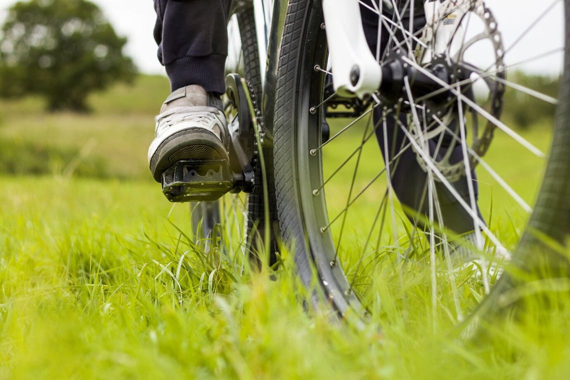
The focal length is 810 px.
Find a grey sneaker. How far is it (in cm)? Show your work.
Location: (187, 131)
Opposite edges: (153, 175), (208, 106)
Apparent size = √((208 - 153)² + (175 - 106)²) = 88 px
Real size ≈ 13.4 cm
Distance from the camera = focal length × real size / apparent size = 810 × 13.4 / 88 = 123.3 cm
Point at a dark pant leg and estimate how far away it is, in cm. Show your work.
Location: (408, 162)
Opposite edges: (361, 6), (456, 232)
Apparent size = √((456 - 361)² + (232 - 6)²) = 245 px
Real size ≈ 40.7 cm
Distance from the camera = focal length × real size / apparent size = 810 × 40.7 / 245 = 134.6 cm
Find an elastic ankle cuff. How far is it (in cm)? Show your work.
Location: (198, 73)
Opposite edges: (166, 72), (223, 73)
Apparent size = √((223 - 166)² + (73 - 72)²) = 57 px
Real size ≈ 9.1 cm
Distance from the camera = focal length × real size / apparent size = 810 × 9.1 / 57 = 129.3 cm
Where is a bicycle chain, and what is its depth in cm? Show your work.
Location: (258, 126)
Opposite edges: (248, 80), (255, 171)
Apparent size = √((255 - 248)² + (171 - 80)²) = 91 px
Real size ≈ 14.9 cm
Distance from the camera = focal length × real size / apparent size = 810 × 14.9 / 91 = 132.6 cm
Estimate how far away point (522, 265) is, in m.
0.858
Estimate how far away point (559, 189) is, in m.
0.835
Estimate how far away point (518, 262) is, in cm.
86.3
